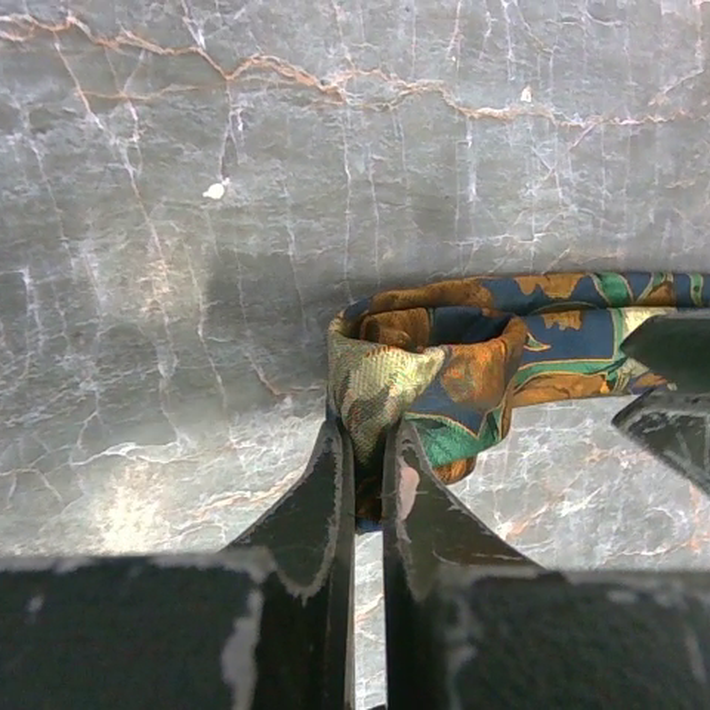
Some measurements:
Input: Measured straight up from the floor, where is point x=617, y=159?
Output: ~0 millimetres
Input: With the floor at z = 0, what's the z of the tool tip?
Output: ~34 millimetres
